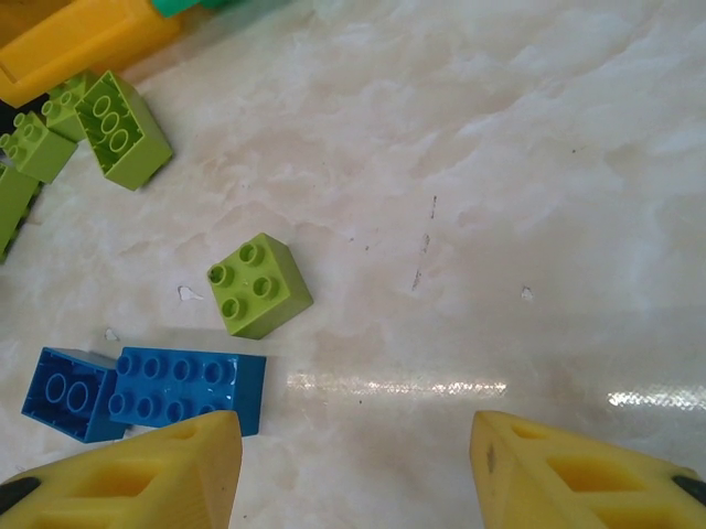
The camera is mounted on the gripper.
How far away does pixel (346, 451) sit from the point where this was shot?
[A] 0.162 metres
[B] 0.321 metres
[A] 0.162 metres
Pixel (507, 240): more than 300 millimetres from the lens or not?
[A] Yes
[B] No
[B] No
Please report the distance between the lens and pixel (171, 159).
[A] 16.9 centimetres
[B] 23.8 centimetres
[B] 23.8 centimetres
